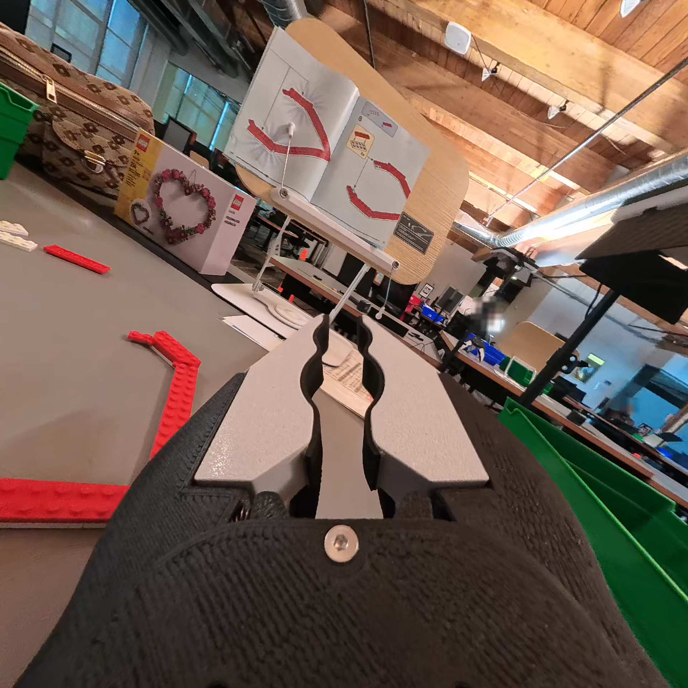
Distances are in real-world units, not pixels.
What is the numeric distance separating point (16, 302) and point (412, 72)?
5.12 metres

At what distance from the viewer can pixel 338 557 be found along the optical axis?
5.2 cm

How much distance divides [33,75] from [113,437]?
23.78 inches

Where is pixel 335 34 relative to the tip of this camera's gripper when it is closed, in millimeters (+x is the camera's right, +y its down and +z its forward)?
(-11, -392, 225)

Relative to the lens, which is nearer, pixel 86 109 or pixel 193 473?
pixel 193 473

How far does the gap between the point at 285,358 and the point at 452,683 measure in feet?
0.27

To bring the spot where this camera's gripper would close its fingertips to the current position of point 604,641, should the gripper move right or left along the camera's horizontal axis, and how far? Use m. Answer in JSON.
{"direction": "right", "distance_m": 0.038}

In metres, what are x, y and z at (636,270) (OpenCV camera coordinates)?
(0.436, -0.110, 0.430)

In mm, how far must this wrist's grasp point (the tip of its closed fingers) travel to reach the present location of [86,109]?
640

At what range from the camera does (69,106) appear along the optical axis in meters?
0.46

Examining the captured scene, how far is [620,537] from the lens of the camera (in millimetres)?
154

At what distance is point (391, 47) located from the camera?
3.75m

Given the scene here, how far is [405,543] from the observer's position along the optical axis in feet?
0.16

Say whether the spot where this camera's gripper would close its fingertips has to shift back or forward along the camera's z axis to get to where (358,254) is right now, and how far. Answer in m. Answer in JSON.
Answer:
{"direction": "forward", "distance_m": 0.283}

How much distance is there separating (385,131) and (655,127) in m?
3.64

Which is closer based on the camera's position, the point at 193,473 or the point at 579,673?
the point at 579,673

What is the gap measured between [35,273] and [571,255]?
550.7 cm

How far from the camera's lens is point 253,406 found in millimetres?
83

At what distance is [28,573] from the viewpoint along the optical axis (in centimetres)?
10.2

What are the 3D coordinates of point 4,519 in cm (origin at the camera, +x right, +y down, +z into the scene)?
(-12.4, 6.4, 10.5)

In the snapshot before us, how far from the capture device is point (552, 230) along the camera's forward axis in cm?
417.2

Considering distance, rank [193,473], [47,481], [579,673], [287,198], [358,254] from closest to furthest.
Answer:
[579,673] → [193,473] → [47,481] → [287,198] → [358,254]

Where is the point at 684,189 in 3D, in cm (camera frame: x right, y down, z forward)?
(39.5, -17.9, 33.5)

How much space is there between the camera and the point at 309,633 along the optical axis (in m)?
0.04

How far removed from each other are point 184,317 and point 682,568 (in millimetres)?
557

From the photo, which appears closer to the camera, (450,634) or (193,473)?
(450,634)

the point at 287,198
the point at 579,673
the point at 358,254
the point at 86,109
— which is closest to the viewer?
the point at 579,673
